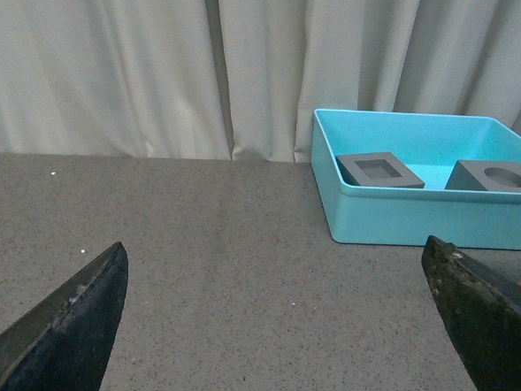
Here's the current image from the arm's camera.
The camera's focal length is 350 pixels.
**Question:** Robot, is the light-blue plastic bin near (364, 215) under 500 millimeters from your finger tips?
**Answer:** Yes.

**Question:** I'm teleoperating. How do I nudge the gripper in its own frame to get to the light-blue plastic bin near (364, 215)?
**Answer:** Right: 153 millimeters, then down: 191 millimeters, then forward: 292 millimeters.

